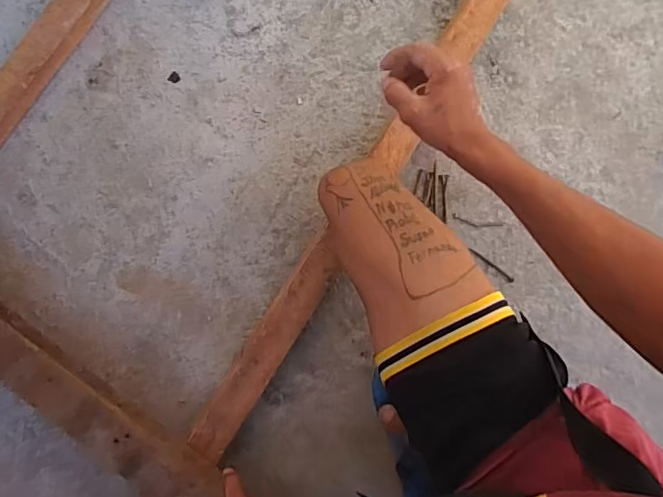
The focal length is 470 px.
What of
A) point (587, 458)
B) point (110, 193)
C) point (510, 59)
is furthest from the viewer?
point (510, 59)

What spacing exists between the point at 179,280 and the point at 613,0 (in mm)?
783

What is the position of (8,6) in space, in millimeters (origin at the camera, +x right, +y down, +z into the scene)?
(-490, -367, 624)

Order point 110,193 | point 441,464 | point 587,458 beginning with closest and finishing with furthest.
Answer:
point 587,458, point 441,464, point 110,193

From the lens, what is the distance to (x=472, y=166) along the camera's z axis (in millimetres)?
434

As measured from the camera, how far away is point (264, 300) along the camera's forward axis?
69.3 centimetres

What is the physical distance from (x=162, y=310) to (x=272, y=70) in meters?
0.389

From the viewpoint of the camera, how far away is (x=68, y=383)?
567 millimetres

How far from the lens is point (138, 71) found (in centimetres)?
65.3

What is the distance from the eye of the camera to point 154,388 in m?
0.676

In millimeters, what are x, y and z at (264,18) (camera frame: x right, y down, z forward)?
(-102, -349, 673)

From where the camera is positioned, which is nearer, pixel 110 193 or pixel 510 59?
pixel 110 193

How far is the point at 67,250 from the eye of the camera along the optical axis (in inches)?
25.78

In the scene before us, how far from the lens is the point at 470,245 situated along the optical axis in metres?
0.732

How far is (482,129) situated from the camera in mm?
427

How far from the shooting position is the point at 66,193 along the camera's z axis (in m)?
0.652

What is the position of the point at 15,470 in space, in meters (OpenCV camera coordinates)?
(-0.459, 0.319, 0.669)

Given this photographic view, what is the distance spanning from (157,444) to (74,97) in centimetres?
50.4

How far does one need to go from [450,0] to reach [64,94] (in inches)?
23.79

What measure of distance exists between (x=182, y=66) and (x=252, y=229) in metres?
0.267

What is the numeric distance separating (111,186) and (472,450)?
1.829 ft

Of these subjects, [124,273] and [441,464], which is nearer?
[441,464]

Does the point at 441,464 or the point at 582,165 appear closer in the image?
the point at 441,464
